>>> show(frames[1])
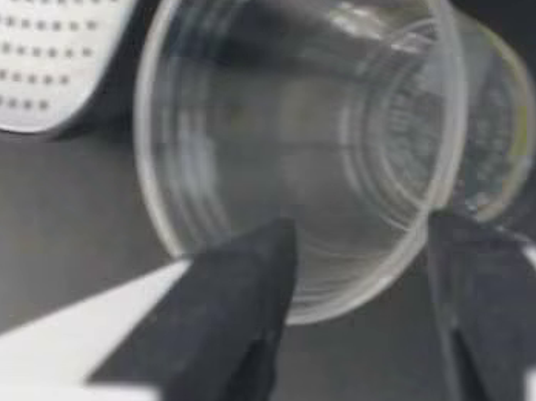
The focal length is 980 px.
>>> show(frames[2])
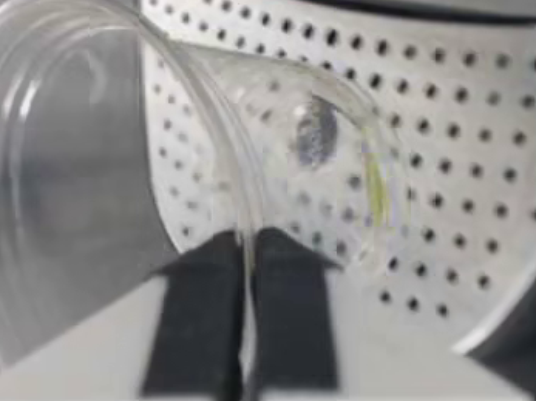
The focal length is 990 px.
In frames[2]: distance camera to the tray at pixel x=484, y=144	23.9cm
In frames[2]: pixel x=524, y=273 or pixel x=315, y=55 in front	pixel x=524, y=273
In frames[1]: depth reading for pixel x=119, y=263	36.3cm
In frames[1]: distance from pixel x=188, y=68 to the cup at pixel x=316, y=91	4.1cm
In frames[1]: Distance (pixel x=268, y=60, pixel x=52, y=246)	16.5cm
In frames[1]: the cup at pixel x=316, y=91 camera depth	27.3cm
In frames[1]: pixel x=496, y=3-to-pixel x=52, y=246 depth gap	13.2cm
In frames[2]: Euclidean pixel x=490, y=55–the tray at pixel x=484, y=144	2.1cm
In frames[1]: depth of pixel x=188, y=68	24.8cm
